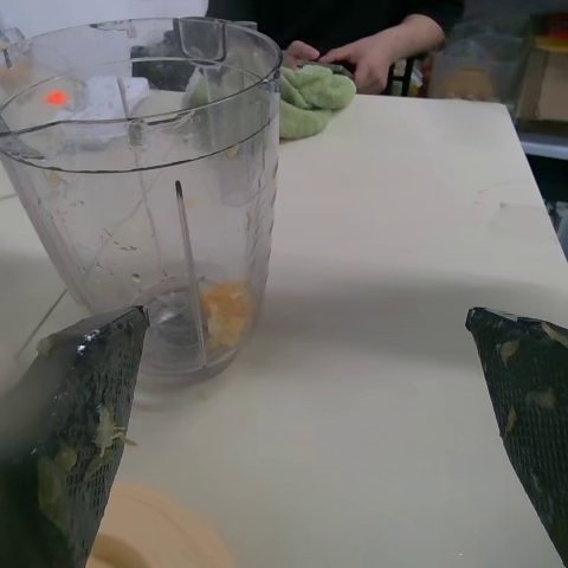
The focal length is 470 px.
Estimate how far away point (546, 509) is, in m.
0.073
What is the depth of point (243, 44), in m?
0.230
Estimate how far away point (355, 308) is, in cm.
33.1
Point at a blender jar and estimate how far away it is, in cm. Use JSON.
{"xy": [131, 129], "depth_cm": 15.5}
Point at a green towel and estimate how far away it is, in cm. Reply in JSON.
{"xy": [314, 91], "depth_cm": 53.7}
